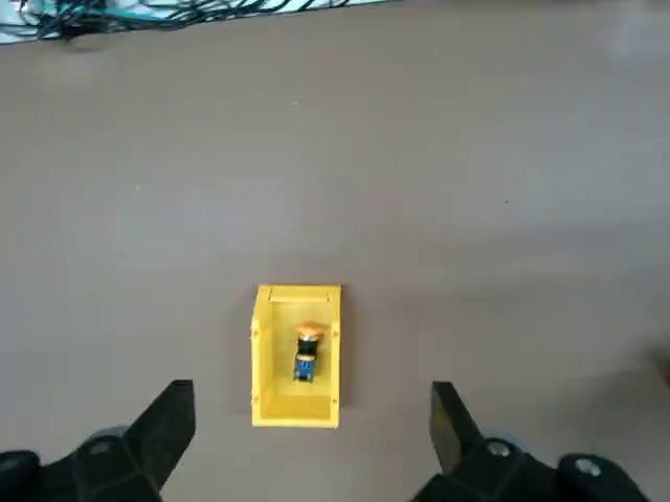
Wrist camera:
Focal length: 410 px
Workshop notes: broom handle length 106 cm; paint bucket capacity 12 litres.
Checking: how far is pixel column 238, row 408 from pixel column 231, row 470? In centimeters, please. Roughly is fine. Approx. 10 centimetres
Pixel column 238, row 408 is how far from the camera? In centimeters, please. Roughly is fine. Approx. 61 centimetres
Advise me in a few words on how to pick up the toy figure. Grip it gently by its sides
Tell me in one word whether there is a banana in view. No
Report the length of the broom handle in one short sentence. The broom handle is 106 cm long.
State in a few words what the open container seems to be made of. Yellow plastic
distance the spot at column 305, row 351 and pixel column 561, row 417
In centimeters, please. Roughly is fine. Approx. 40 centimetres
